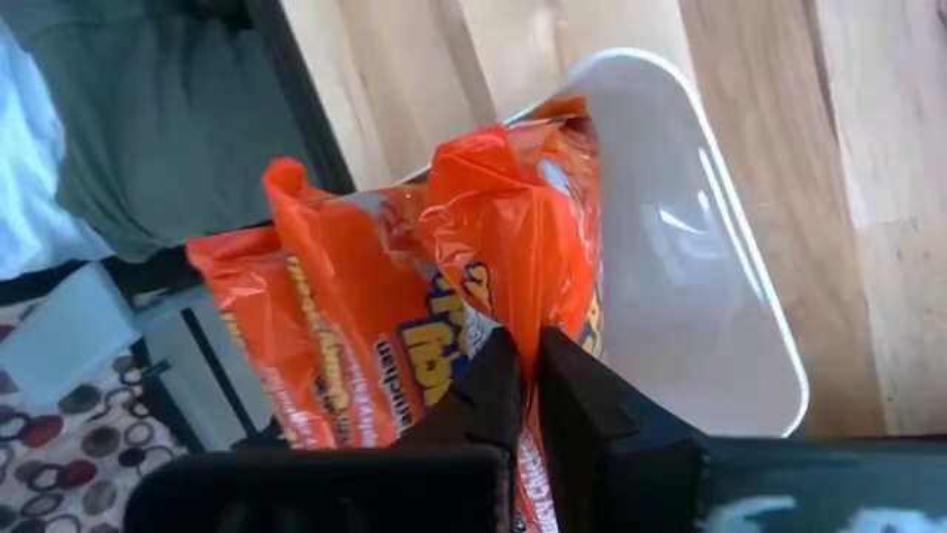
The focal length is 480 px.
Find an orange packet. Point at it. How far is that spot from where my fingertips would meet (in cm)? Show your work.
Where the fingertips would meet: pixel (528, 349), depth ≈ 10.9 cm
Orange packet: pixel (264, 290), depth ≈ 14.2 cm
Ahead = object depth − fingertip depth = 14.2 − 10.9 = 3.3 cm
Right of the fingertips ≈ -7.5 cm
Down from the fingertips ≈ -1.1 cm
Total distance = √(ahead² + right² + down²) = √(3.3² + (-7.5)² + (-1.1)²) = 8.3 cm
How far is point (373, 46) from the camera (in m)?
0.242
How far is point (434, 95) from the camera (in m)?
0.239
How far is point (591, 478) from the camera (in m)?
0.064
